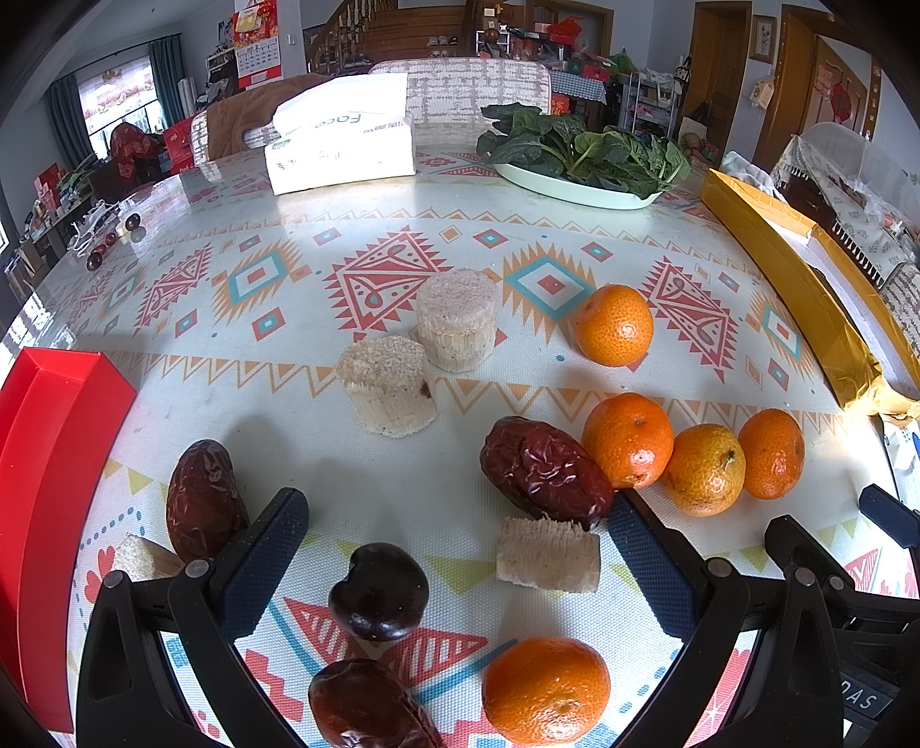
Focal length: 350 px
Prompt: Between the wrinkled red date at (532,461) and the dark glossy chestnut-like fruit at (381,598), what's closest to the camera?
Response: The dark glossy chestnut-like fruit.

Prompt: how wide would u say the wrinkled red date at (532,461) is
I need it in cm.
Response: 2.6 centimeters.

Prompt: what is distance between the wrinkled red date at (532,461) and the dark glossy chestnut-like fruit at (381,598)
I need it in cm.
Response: 5.7 centimeters.

